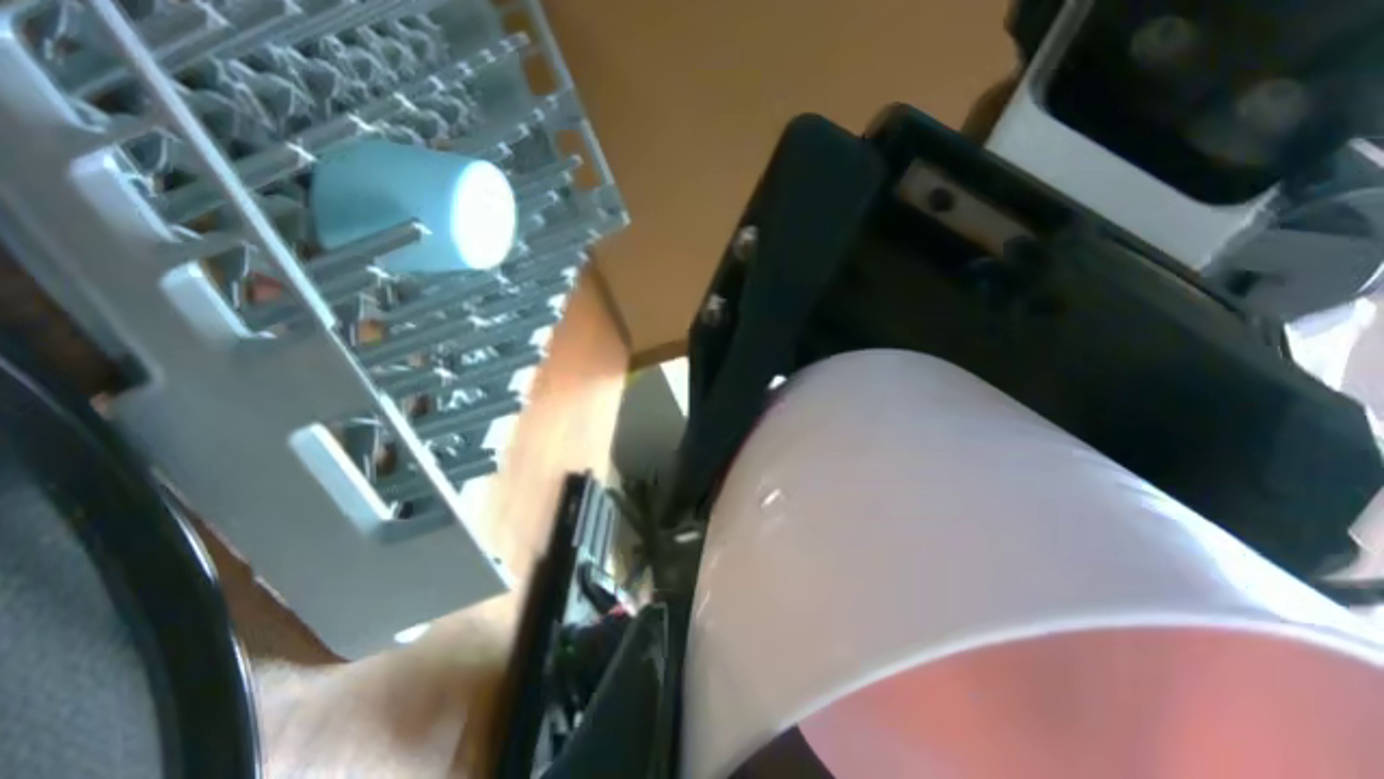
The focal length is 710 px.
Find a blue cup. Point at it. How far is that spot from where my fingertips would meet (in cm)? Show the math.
Where the fingertips would meet: pixel (686, 640), depth ≈ 9.5 cm
Blue cup: pixel (414, 206), depth ≈ 36.6 cm
Forward = object depth - fingertip depth = 36.6 - 9.5 = 27.1 cm
Right of the fingertips ≈ -14.5 cm
Down from the fingertips ≈ -13.1 cm
Straight-line distance = sqrt(forward^2 + right^2 + down^2) = sqrt(27.1^2 + (-14.5)^2 + (-13.1)^2) = 33.4 cm
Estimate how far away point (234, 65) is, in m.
0.360
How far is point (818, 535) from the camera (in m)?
0.077
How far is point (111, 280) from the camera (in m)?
0.238
